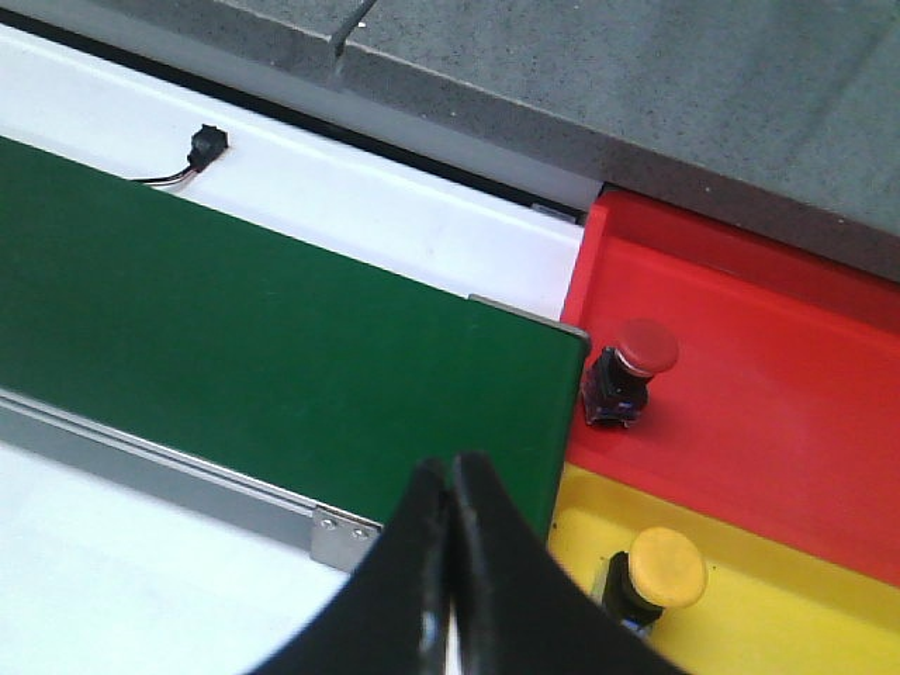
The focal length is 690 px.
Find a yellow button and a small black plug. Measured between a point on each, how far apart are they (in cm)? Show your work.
Yellow button: at (667, 568), depth ≈ 33.1 cm
Small black plug: at (211, 141), depth ≈ 53.9 cm
Offset in the image plane ≈ 38.5 cm
Depth offset = 53.9 − 33.1 = 20.8 cm
Straight-line distance = √(offset in the image plane² + depth offset²) = √(38.5² + 20.8²) = 43.8 cm
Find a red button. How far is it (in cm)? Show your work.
Position in the image: (644, 343)
Edge pixels: (634, 319), (660, 372)
Apparent size = √((660 − 634)² + (372 − 319)²) = 59 px
Physical size ≈ 3.6 cm
Distance from the camera = focal length × physical size / apparent size = 690 × 3.6 / 59 = 42.1 cm
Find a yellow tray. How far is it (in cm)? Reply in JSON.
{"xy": [779, 611], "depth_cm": 40.8}
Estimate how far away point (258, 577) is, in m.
0.369
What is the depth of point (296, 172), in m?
0.553
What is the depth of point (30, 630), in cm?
33.4
